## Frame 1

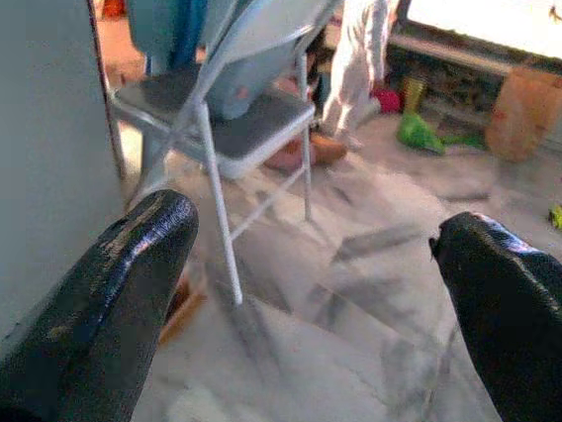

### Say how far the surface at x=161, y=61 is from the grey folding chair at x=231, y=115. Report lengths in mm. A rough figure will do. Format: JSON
{"estimate_mm": 308}

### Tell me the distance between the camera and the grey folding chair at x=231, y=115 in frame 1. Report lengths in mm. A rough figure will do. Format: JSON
{"estimate_mm": 890}

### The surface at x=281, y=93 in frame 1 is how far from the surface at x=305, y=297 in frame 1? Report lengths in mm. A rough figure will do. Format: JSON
{"estimate_mm": 534}

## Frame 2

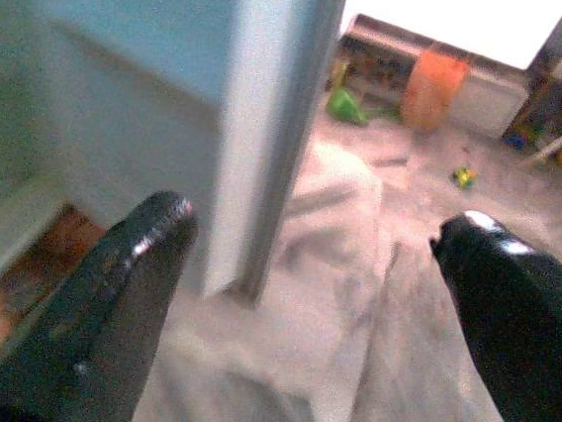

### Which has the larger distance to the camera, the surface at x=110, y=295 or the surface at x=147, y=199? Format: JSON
{"estimate": "surface at x=147, y=199"}

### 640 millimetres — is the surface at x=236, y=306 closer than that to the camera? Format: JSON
{"estimate": false}

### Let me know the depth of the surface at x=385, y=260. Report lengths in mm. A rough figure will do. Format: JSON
{"estimate_mm": 1298}

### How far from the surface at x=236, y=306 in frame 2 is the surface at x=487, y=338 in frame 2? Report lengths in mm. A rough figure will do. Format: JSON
{"estimate_mm": 990}

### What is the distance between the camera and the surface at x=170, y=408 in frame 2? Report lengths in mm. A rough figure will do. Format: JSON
{"estimate_mm": 825}

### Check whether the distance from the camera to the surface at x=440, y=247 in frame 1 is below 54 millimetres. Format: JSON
{"estimate": false}

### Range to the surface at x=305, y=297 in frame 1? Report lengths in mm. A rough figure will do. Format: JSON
{"estimate_mm": 1060}

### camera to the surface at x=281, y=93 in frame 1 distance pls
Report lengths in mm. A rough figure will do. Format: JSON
{"estimate_mm": 1042}

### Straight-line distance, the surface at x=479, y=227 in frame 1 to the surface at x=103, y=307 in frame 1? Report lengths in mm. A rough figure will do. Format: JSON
{"estimate_mm": 77}

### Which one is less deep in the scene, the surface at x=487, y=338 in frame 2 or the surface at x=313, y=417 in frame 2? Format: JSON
{"estimate": "surface at x=487, y=338 in frame 2"}

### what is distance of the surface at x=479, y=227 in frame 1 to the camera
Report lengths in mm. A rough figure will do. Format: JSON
{"estimate_mm": 90}

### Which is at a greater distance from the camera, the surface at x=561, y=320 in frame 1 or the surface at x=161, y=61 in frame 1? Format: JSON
{"estimate": "surface at x=161, y=61 in frame 1"}

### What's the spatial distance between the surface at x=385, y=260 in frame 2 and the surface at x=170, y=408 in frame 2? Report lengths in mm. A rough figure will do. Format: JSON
{"estimate_mm": 774}

